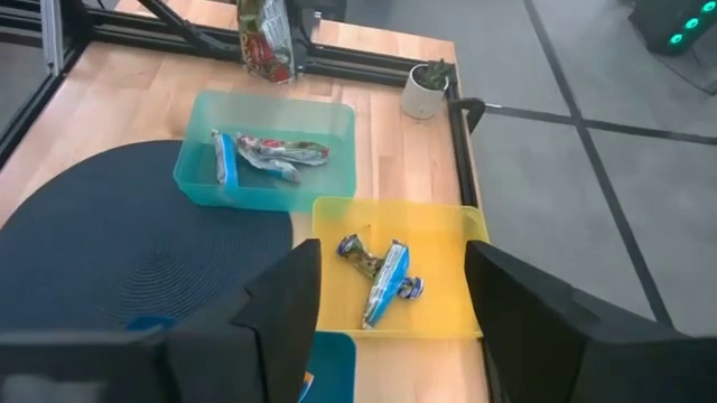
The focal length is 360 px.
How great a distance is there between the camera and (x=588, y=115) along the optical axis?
2212 mm

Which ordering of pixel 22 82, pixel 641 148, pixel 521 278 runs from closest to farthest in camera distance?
1. pixel 521 278
2. pixel 22 82
3. pixel 641 148

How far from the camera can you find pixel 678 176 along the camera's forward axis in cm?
206.6

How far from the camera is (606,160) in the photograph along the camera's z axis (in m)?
2.027

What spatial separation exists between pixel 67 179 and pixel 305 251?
1.986 feet

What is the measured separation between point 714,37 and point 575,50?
1.339 m

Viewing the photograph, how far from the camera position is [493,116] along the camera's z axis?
205.3 centimetres

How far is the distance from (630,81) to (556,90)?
0.678m

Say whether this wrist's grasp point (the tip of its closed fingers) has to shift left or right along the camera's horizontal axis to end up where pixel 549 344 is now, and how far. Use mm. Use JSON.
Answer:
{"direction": "right", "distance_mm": 25}

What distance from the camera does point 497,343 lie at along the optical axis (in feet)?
0.282

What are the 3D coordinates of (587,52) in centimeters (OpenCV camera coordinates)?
(167.6, -106.9, 260.5)

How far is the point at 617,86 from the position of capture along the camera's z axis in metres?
2.440

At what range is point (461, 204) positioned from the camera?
63.1 centimetres

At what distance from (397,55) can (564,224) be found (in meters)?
1.382

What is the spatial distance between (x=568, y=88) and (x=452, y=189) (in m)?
2.185

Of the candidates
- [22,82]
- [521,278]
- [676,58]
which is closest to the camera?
[521,278]

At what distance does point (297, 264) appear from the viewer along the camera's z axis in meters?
0.086

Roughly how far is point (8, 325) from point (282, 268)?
539 mm

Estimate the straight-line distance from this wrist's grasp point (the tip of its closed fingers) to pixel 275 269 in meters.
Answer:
0.039

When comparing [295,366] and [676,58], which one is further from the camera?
[676,58]

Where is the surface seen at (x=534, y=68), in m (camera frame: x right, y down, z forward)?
(1.174, -0.861, 2.377)

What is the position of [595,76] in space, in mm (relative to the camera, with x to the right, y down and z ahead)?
(1630, -836, 2450)

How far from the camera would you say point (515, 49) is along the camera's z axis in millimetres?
2457

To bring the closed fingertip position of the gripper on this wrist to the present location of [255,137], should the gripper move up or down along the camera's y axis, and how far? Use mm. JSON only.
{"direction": "up", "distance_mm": 126}

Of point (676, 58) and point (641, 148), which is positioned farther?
point (676, 58)

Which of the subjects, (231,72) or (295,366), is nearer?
(295,366)

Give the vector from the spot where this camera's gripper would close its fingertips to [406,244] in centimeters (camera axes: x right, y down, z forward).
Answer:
(6.5, 5.4, 46.2)
